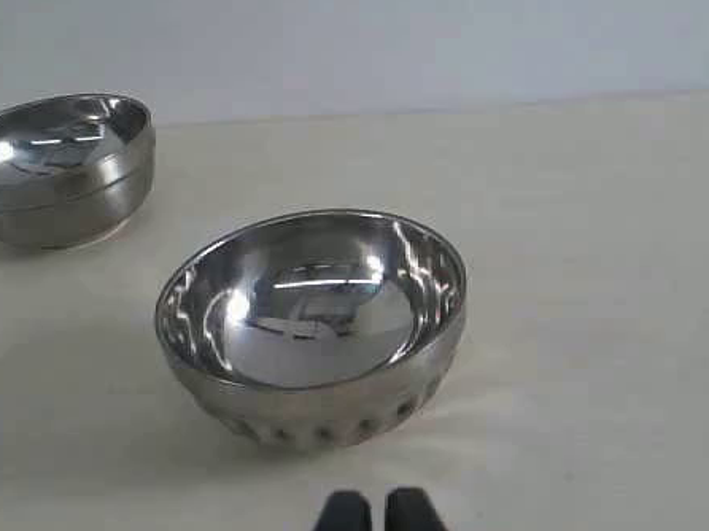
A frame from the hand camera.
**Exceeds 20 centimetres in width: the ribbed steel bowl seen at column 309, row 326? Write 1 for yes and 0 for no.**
0

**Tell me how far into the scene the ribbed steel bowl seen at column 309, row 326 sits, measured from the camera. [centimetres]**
36.4 centimetres from the camera.

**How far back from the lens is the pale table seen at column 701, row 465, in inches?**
Roughly 13.1 inches.

